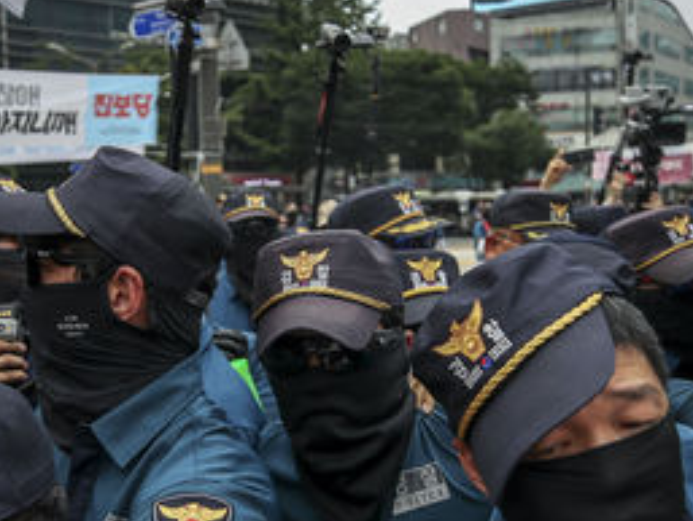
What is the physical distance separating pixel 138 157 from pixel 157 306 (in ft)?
1.49

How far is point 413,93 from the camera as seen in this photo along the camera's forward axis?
49.8m

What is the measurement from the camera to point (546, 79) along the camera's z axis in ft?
260

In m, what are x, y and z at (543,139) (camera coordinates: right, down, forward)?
(10.63, -6.53, 53.89)

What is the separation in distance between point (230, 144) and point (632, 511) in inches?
1778

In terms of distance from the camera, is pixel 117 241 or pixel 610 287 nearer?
pixel 610 287

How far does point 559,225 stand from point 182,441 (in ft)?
12.5

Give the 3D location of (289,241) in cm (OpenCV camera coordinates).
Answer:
(-17, -5, 279)

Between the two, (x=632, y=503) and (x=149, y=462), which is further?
(x=149, y=462)

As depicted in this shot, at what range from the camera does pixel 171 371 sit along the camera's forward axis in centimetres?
253

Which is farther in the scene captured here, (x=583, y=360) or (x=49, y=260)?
(x=49, y=260)

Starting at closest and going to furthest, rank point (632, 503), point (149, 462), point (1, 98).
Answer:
point (632, 503) → point (149, 462) → point (1, 98)

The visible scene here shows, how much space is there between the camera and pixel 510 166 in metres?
52.6

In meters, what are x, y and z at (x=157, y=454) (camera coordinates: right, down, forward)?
(-0.47, 0.48, 2.31)

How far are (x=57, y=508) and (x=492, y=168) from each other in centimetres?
5213

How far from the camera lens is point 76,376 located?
257 centimetres

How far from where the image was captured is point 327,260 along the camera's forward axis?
8.83 ft

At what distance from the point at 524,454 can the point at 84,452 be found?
1274mm

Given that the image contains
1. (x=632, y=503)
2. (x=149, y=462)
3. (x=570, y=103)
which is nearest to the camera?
(x=632, y=503)

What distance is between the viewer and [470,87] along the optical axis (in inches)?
2118

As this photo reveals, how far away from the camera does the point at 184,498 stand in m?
1.95

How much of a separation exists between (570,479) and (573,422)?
10cm

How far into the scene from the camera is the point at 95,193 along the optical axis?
2584 mm
